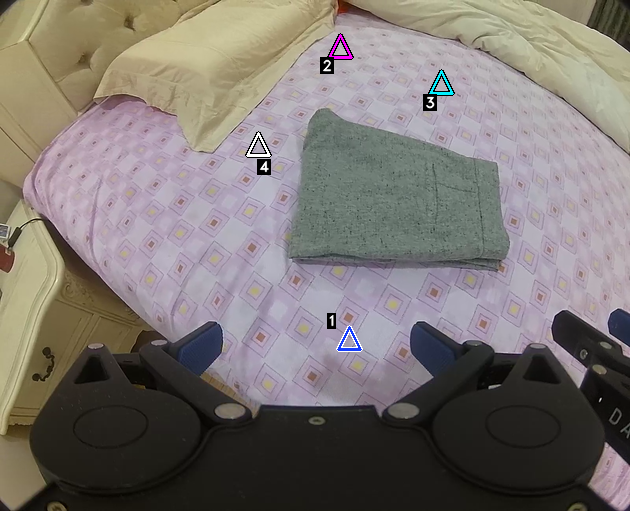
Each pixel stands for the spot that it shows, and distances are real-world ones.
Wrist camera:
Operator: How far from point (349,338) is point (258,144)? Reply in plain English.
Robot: Best guess: 32.1 centimeters.
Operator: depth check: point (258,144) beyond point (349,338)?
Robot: Yes.
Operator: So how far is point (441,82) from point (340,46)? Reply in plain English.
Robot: approx 25.1 centimeters
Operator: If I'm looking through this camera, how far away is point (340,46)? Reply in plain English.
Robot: Its depth is about 55.4 centimeters.
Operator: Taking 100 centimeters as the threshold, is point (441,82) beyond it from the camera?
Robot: No.
